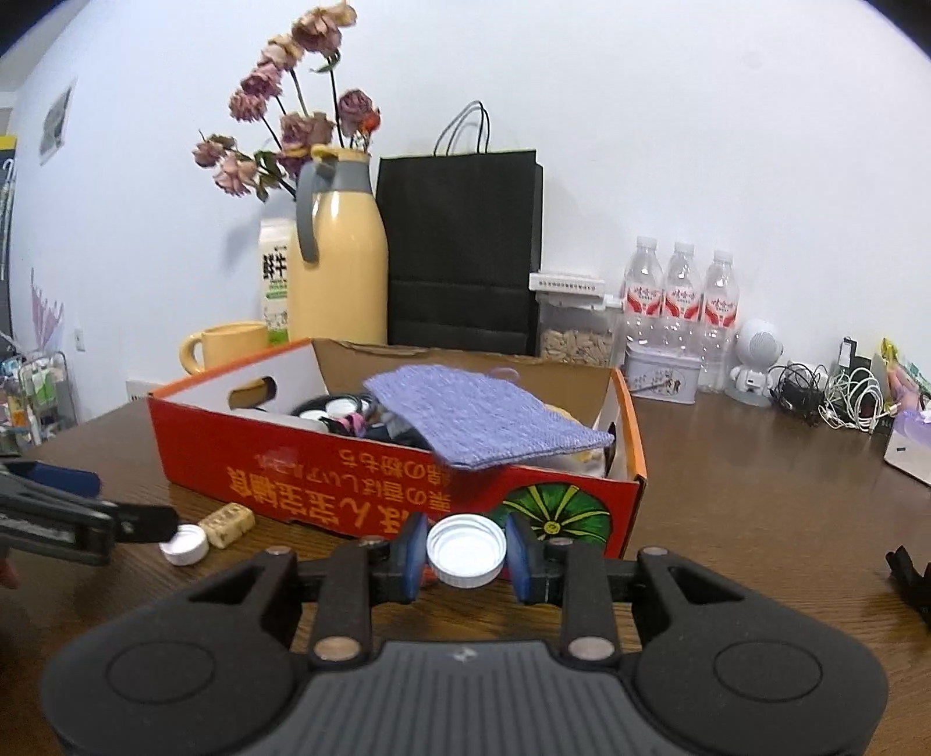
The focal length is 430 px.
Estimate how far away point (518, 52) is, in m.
0.538
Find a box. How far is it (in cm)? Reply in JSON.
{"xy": [350, 487], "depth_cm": 22.0}
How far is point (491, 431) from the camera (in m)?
0.210
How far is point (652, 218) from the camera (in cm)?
59.0
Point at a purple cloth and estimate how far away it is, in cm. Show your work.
Position in the image: (480, 421)
Opposite edges: (380, 402), (596, 448)
Size in pixels = √((596 - 380)² + (448 - 402)²) = 221 px
True size ≈ 12.4 cm
Distance from the camera = focal length × true size / size in pixels = 430 × 12.4 / 221 = 24.1 cm
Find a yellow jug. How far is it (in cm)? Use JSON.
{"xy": [337, 250], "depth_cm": 48.7}
